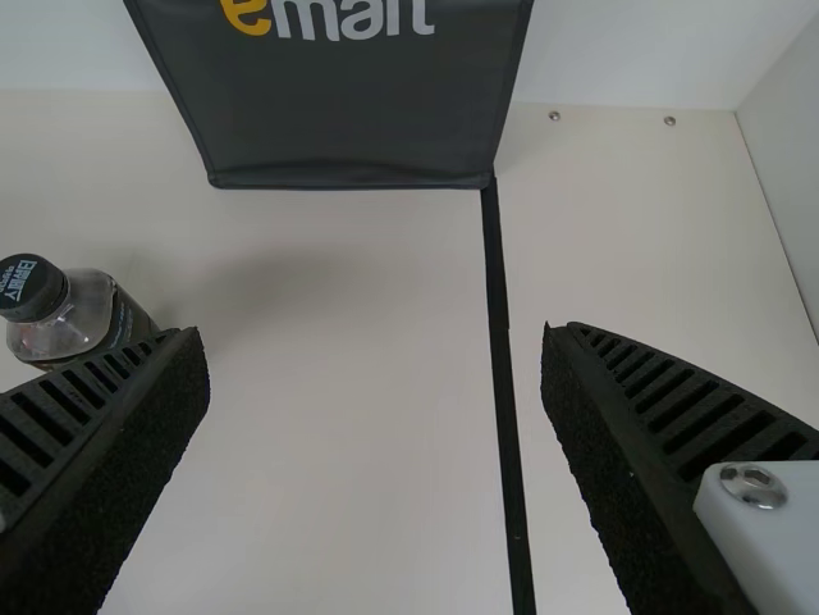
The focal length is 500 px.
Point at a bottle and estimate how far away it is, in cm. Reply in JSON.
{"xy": [72, 313], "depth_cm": 31.7}
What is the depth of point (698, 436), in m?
0.077
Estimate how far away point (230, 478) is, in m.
0.406
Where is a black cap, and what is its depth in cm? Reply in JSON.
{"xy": [32, 285], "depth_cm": 29.3}
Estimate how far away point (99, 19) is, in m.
0.504
